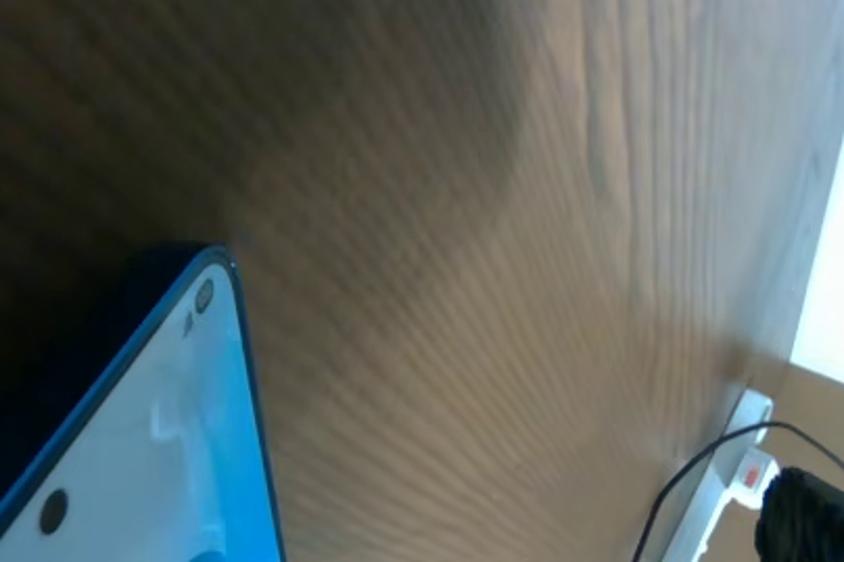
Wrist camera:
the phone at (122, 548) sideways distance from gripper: 4 centimeters to the left
